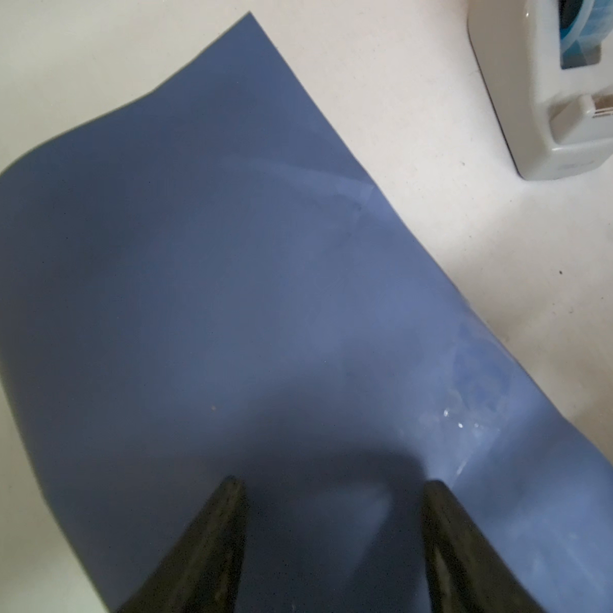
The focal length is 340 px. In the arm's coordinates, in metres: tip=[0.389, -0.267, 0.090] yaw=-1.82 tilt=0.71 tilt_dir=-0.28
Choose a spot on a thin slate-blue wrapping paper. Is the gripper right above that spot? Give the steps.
Thin slate-blue wrapping paper: at (216, 350)
Where the gripper would land: (332, 499)
Error right in the picture ≈ -0.035 m
Error up in the picture ≈ 0.040 m
Picture right, in the arm's axes = (cos(yaw), sin(yaw)) = (cos(-1.82), sin(-1.82)) = (-0.247, -0.969)
Picture up, in the arm's axes = (-sin(yaw), cos(yaw)) = (0.969, -0.247)
Move = error right * picture right + error up * picture up = -0.035 * (-0.247, -0.969) + 0.040 * (0.969, -0.247) = (0.047, 0.024) m
New position = tip + move = (0.389, -0.267) + (0.047, 0.024) = (0.436, -0.243) m
Length of the move = sqrt(0.047^2 + 0.024^2) = 0.053 m
Lined up (within 0.02 m)? 0.053 >= 0.02, so no
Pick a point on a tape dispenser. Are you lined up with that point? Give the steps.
Tape dispenser: at (547, 45)
Where the gripper would land: (332, 499)
Error right in the picture ≈ 0.108 m
Error up in the picture ≈ 0.183 m
Picture right, in the arm's axes = (cos(yaw), sin(yaw)) = (cos(-1.82), sin(-1.82)) = (-0.247, -0.969)
Picture up, in the arm's axes = (-sin(yaw), cos(yaw)) = (0.969, -0.247)
Move = error right * picture right + error up * picture up = 0.108 * (-0.247, -0.969) + 0.183 * (0.969, -0.247) = (0.151, -0.150) m
New position = tip + move = (0.389, -0.267) + (0.151, -0.150) = (0.540, -0.417) m
Length of the move = sqrt(0.151^2 + (-0.150)^2) = 0.213 m
Lined up (within 0.02 m)? 0.213 >= 0.02, so no
